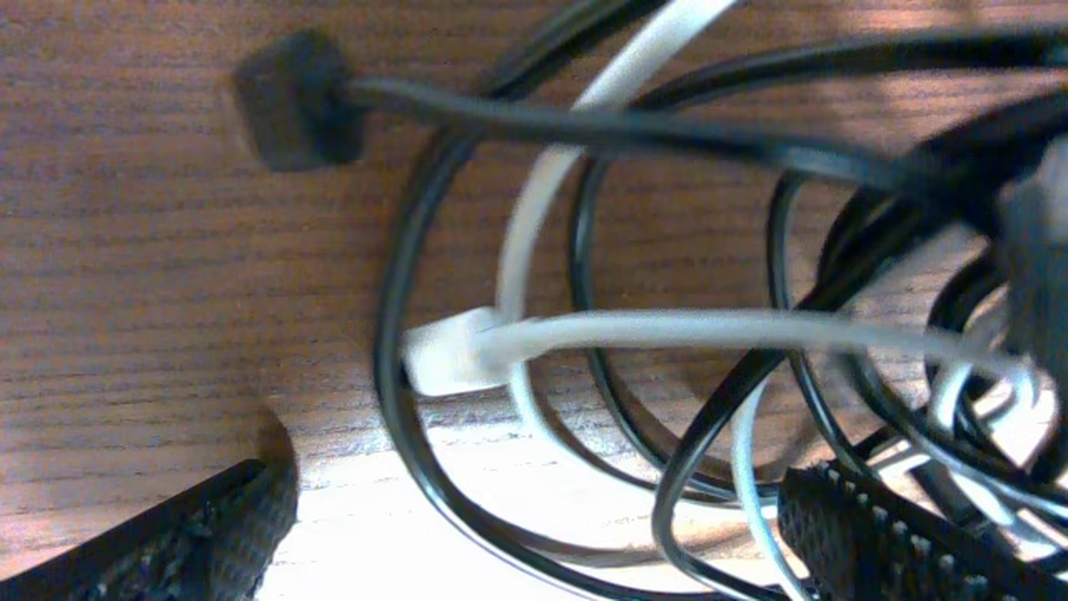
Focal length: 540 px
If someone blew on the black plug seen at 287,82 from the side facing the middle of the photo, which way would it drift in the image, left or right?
Left.
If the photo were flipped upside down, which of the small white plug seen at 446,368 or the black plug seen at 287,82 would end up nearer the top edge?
The small white plug.
